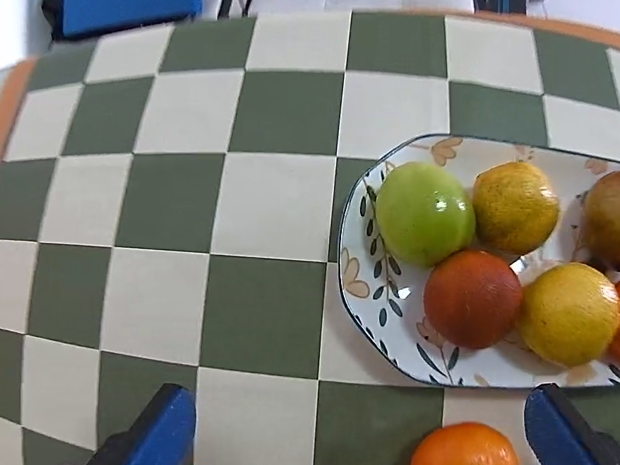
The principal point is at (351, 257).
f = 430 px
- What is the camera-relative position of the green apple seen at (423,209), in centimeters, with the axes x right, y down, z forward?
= (3.5, -2.8, 22.3)
